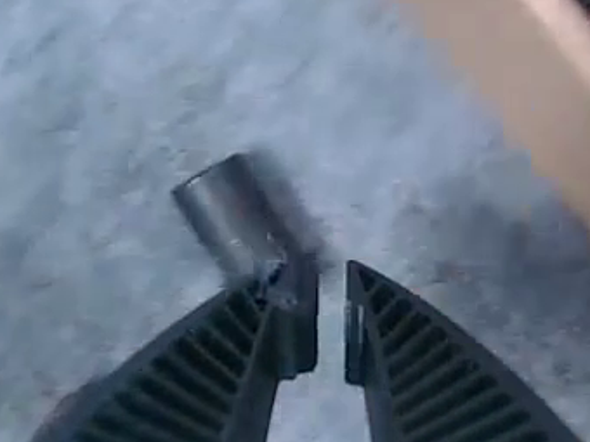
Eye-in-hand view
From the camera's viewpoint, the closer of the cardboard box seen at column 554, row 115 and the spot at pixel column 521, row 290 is the cardboard box seen at column 554, row 115.
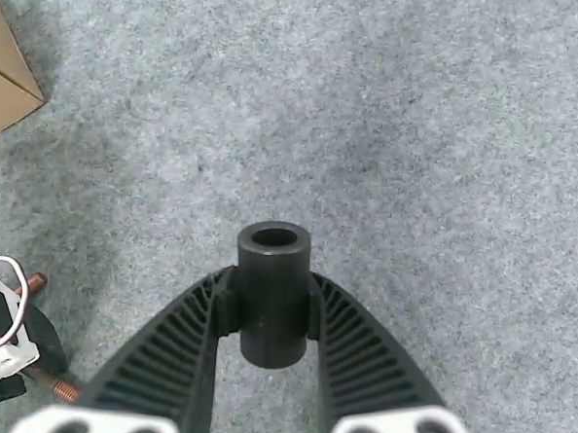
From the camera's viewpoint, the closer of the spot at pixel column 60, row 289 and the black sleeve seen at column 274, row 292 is the black sleeve seen at column 274, row 292.
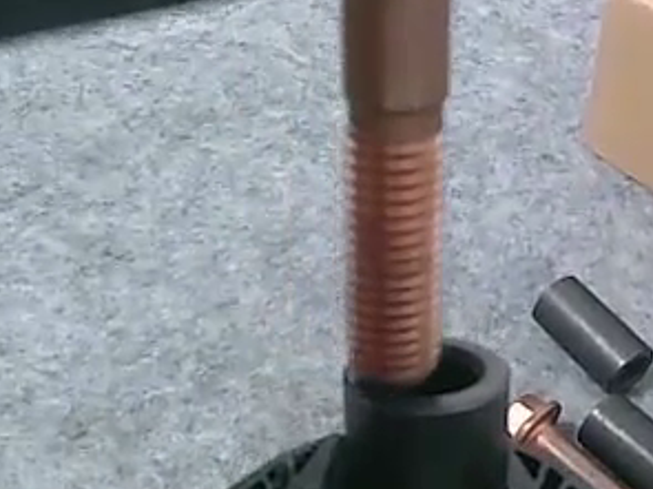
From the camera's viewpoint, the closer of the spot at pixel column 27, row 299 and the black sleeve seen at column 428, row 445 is the black sleeve seen at column 428, row 445.
